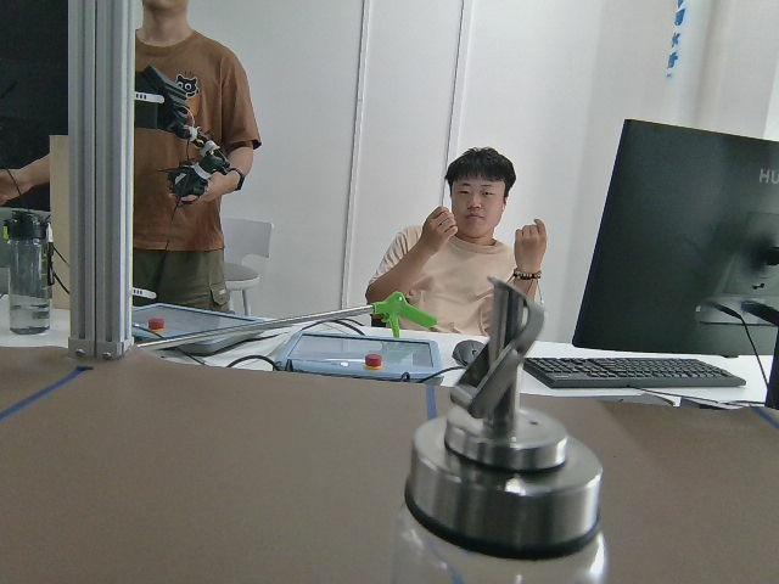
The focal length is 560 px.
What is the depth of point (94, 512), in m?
0.38
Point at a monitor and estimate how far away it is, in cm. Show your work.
Position in the image: (688, 236)
Edges: (673, 353), (692, 129)
Span in the image = sqrt((692 - 673)**2 + (353 - 129)**2) = 225 px
Actual span ~ 31.8 cm
Depth = focal length * actual span / span in the image = 560 * 31.8 / 225 = 79.1 cm
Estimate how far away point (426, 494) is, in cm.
14.2
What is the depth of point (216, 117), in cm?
176.5
